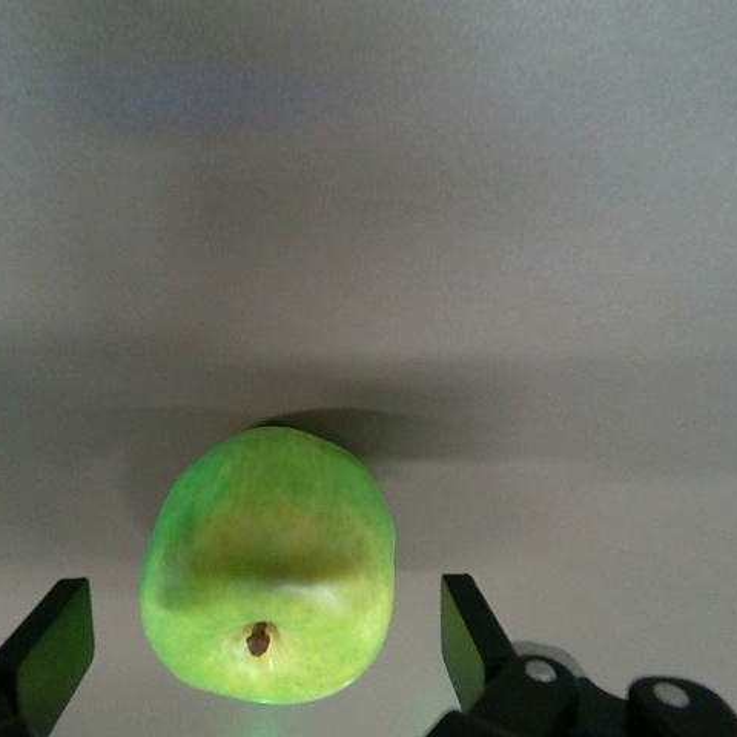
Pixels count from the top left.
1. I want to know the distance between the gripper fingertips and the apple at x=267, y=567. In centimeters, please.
1.5 cm
